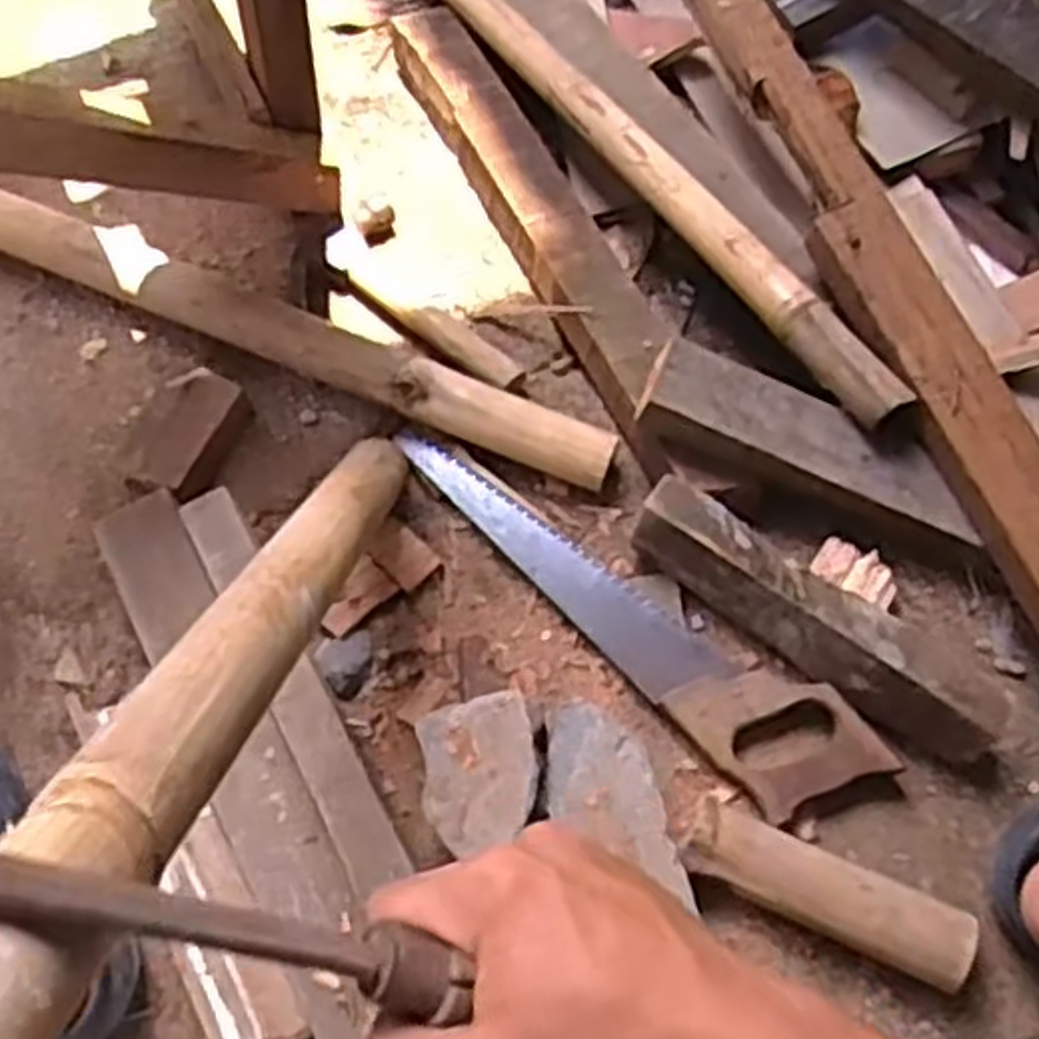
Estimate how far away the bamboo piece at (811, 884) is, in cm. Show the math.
Endpoints: (677, 823), (975, 962)
True size ≈ 21.4 cm
Size in the image = √((975 − 677)² + (962 − 823)²) = 329 px
Focal length ≈ 1170 px
Distance from the camera = focal length × true size ÷ size in the image = 1170 × 21.4 ÷ 329 = 76.1 cm
